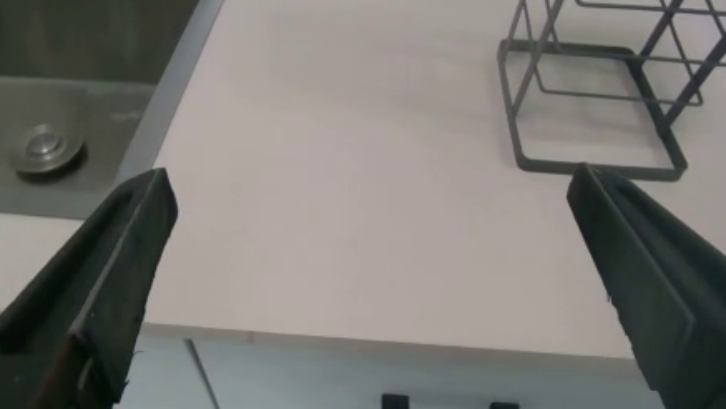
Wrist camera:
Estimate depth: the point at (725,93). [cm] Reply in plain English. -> The point at (725,93) is at a depth of 46 cm.
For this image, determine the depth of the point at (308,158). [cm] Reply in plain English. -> The point at (308,158) is at a depth of 40 cm.
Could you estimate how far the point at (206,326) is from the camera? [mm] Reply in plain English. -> The distance from the camera to the point at (206,326) is 312 mm.
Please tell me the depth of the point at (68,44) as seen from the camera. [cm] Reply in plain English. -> In this image, the depth of the point at (68,44) is roughly 62 cm.
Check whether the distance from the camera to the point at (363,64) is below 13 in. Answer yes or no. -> No
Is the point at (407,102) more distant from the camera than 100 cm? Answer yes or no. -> No
